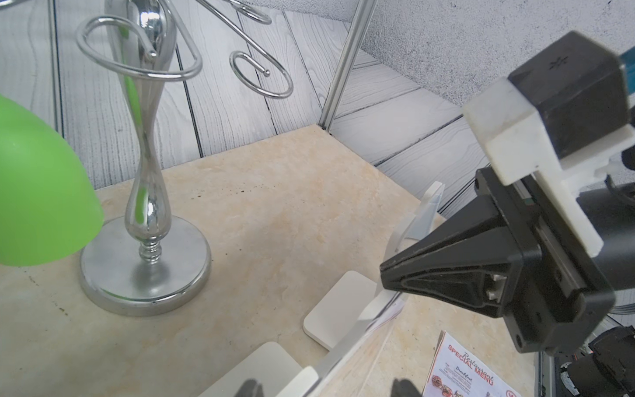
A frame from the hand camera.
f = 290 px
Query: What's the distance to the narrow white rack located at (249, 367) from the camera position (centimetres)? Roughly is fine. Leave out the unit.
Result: 33
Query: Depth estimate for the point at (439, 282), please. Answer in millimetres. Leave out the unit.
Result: 176
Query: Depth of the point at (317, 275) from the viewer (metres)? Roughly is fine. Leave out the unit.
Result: 0.46
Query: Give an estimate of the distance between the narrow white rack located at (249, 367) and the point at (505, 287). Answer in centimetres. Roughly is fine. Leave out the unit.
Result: 29
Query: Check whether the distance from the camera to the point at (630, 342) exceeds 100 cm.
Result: no
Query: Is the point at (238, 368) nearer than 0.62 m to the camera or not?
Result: yes
